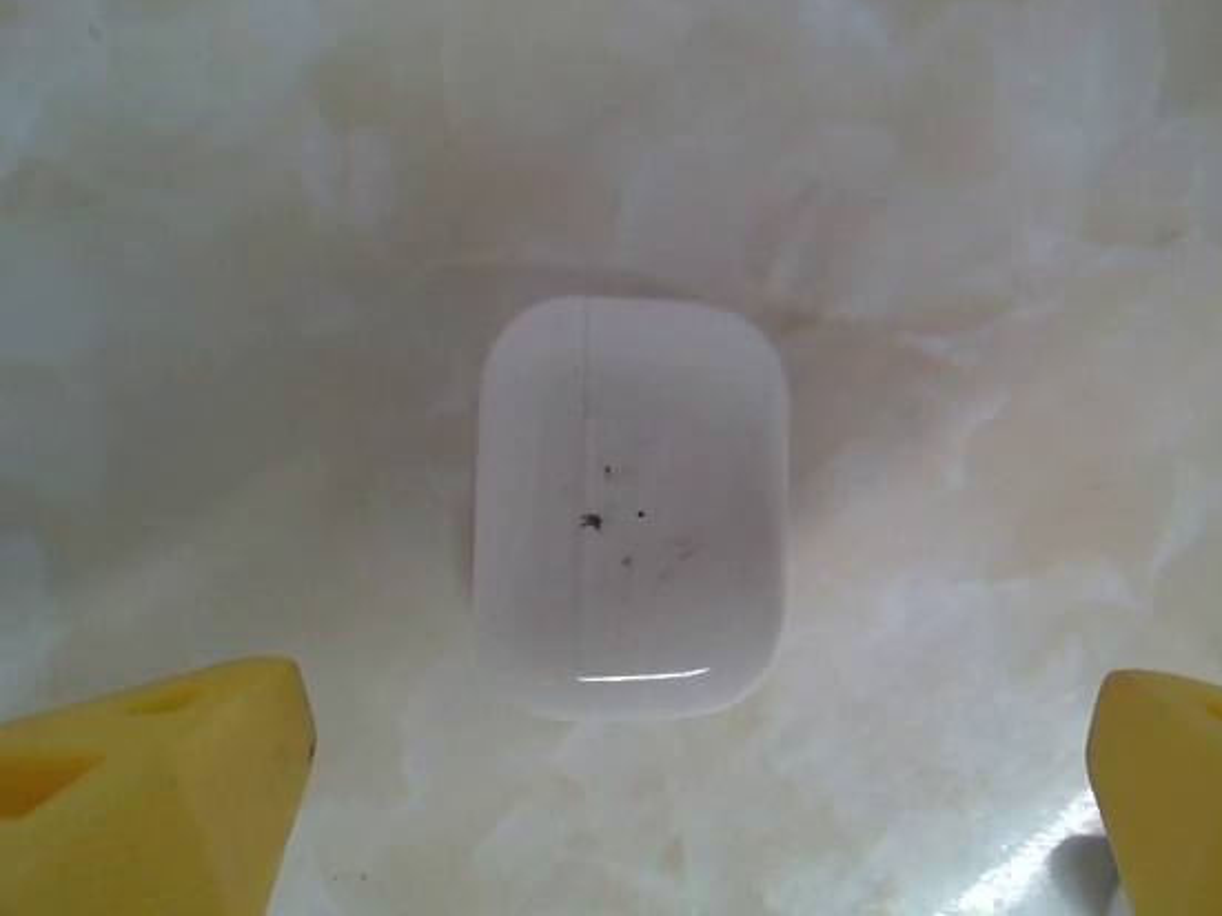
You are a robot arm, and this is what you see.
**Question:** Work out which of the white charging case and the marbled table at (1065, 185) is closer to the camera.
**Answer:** the white charging case

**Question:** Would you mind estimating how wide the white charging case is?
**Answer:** 0.043 m

